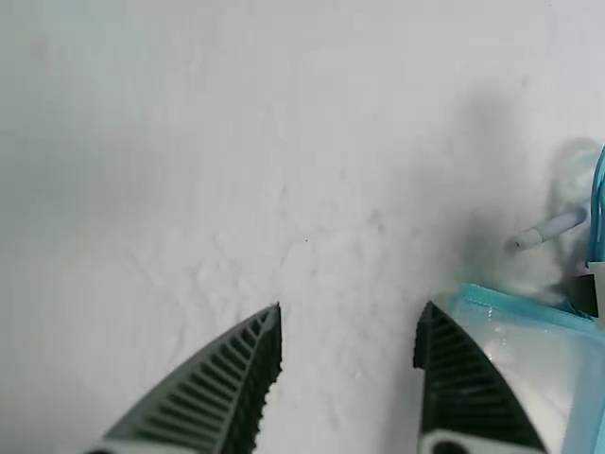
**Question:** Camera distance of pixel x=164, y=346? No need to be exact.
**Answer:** 11 in.

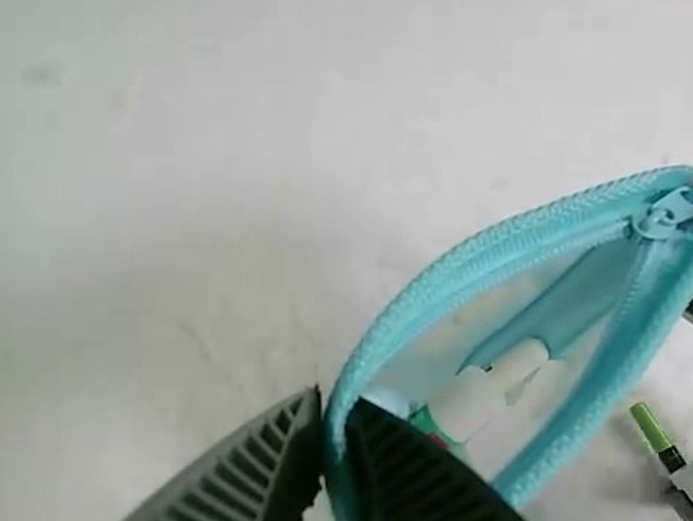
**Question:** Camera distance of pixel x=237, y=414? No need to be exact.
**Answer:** 13 in.

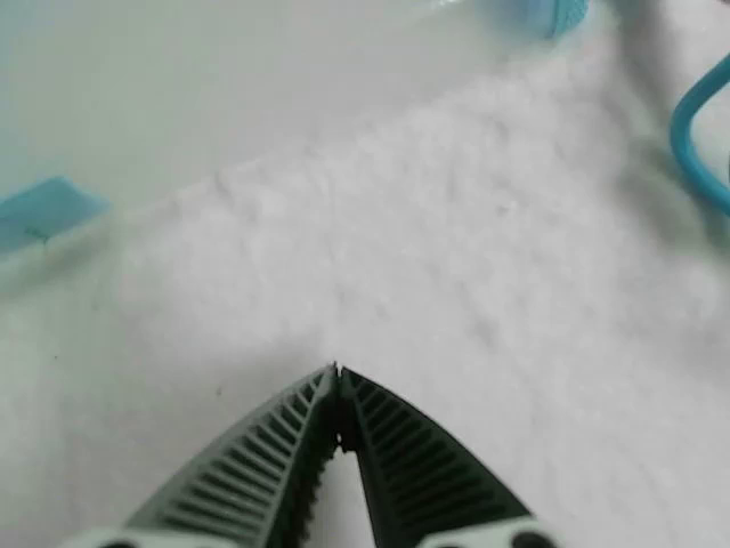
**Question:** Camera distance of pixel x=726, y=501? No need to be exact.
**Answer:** 5 in.

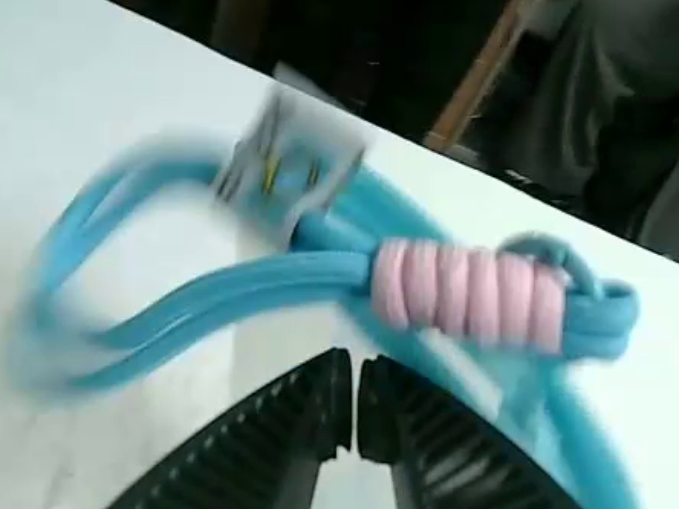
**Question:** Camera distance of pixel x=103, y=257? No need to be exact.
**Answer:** 15 in.

